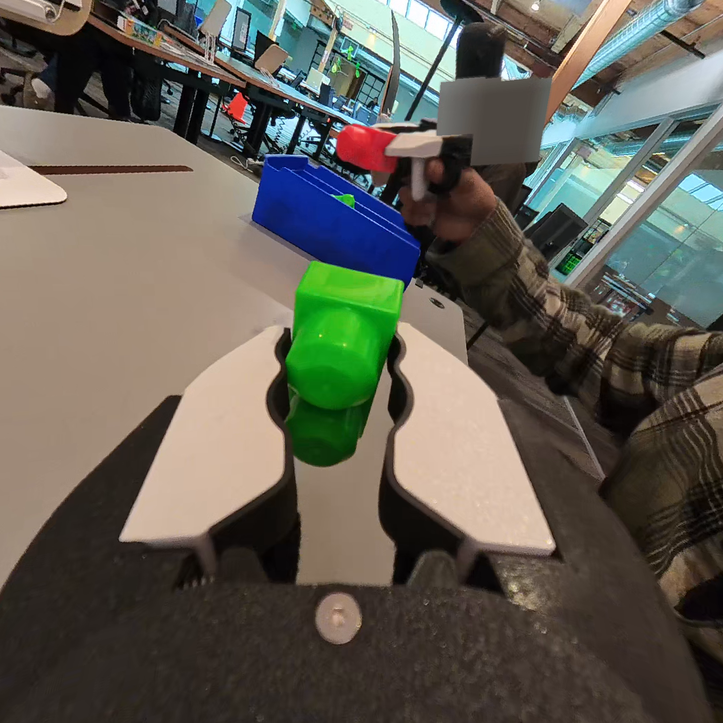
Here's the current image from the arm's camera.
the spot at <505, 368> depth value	2.91 metres
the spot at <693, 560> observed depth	0.30 metres
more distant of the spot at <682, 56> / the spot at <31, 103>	The spot at <682, 56>
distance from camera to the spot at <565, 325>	0.47 metres
